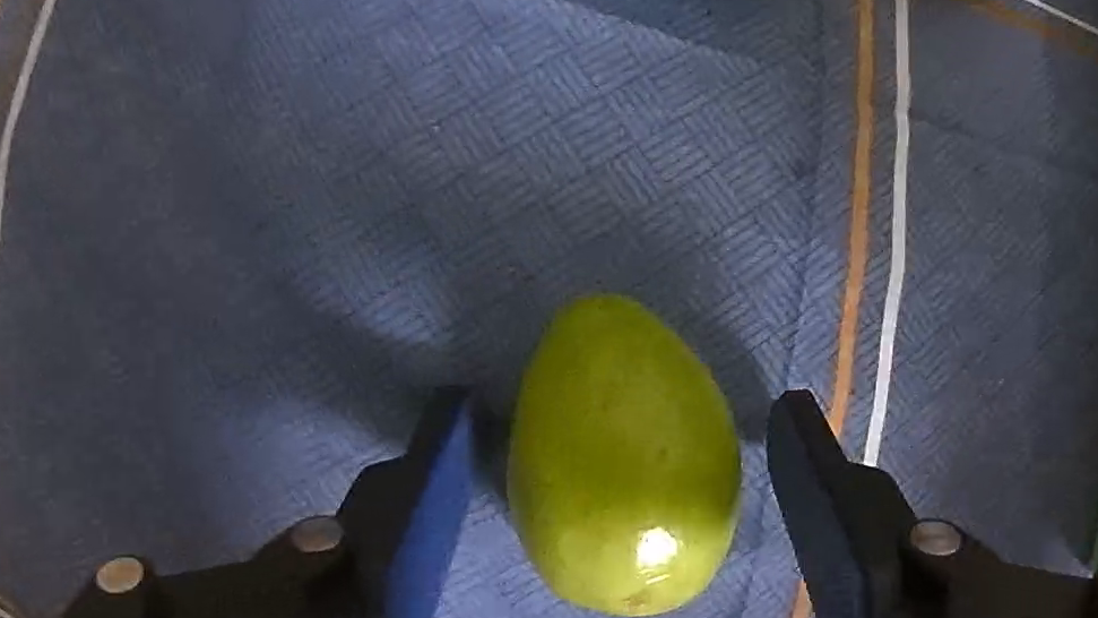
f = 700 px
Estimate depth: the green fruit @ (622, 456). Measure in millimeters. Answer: 94 mm
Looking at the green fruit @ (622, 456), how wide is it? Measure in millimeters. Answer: 35 mm
